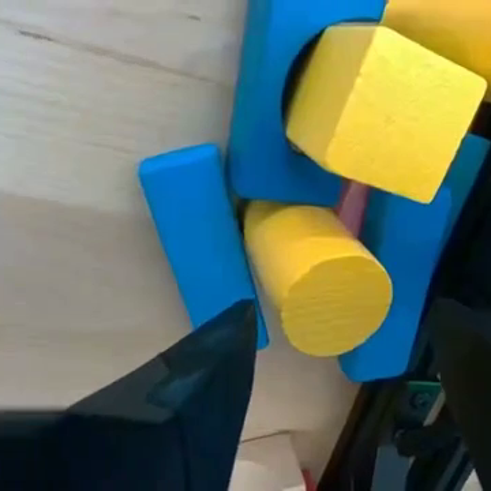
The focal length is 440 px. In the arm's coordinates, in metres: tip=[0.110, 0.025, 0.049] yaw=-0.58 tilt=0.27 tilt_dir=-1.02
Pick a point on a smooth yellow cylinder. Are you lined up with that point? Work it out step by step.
Smooth yellow cylinder: at (317, 278)
Spot straight below the gripper: (338, 296)
Error right in the picture ≈ -0.006 m
Error up in the picture ≈ 0.006 m
Picture right, in the arm's axes = (cos(yaw), sin(yaw)) = (cos(-0.58), sin(-0.58)) = (0.836, -0.548)
Picture up, in the arm's axes = (-sin(yaw), cos(yaw)) = (0.548, 0.836)
Move = error right × picture right + error up × picture up = -0.006 × (0.836, -0.548) + 0.006 × (0.548, 0.836) = (-0.002, 0.008) m
Goal = tip + move = (0.110, 0.025) + (-0.002, 0.008) = (0.108, 0.033) m
Distance to move = √((-0.002)² + 0.008²) = 0.008 m
Lined up (within 0.02 m)? 0.008 < 0.02, so yes
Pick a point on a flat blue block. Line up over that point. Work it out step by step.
Flat blue block: at (194, 232)
Spot straight below the gripper: (338, 296)
Error right in the picture ≈ -0.036 m
Error up in the picture ≈ 0.003 m
Picture right, in the arm's axes = (cos(yaw), sin(yaw)) = (cos(-0.58), sin(-0.58)) = (0.836, -0.548)
Picture up, in the arm's axes = (-sin(yaw), cos(yaw)) = (0.548, 0.836)
Move = error right × picture right + error up × picture up = -0.036 × (0.836, -0.548) + 0.003 × (0.548, 0.836) = (-0.028, 0.022) m
Goal = tip + move = (0.110, 0.025) + (-0.028, 0.022) = (0.082, 0.047) m
Distance to move = √((-0.028)² + 0.022²) = 0.036 m
Lined up before moving (within 0.02 m)? 0.036 ≥ 0.02, so no
